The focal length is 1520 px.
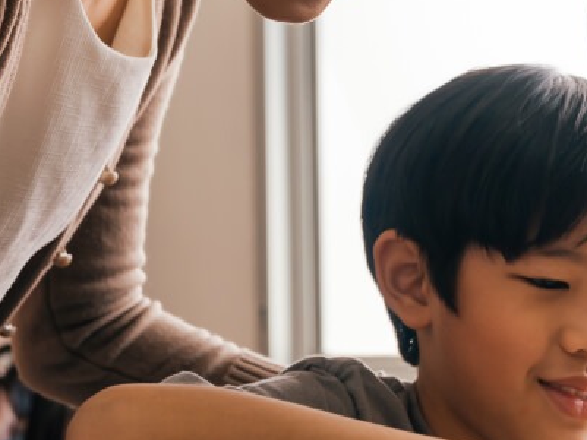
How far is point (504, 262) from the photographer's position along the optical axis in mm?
1031

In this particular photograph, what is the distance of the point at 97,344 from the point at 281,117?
6.11 ft

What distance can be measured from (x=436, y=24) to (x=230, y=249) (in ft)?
2.07

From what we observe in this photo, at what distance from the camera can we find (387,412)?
1045 mm

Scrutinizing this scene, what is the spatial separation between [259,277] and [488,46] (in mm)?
667

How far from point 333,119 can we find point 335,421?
7.48 ft

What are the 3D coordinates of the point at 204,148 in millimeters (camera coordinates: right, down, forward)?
(-184, -148, 3128)

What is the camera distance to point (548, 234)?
1.02 metres

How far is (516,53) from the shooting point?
263 centimetres

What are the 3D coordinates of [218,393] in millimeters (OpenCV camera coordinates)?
(-40, 93, 810)

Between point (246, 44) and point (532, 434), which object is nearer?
point (532, 434)

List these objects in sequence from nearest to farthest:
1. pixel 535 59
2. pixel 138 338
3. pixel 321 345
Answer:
pixel 138 338 → pixel 535 59 → pixel 321 345

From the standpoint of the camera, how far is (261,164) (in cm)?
303

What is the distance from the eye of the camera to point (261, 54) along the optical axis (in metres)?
3.05

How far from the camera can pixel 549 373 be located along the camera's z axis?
1.00 m

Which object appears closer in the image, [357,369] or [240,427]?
[240,427]

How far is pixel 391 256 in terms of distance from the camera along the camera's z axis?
3.63 ft

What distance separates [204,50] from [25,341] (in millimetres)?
1913

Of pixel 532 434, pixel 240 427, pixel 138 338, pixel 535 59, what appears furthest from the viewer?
pixel 535 59

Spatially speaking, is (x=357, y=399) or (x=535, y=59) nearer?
(x=357, y=399)

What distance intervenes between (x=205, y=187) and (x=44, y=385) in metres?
1.85

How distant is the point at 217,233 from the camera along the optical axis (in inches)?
122

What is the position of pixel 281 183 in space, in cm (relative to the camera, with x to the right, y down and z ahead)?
(-2, -7, 305)
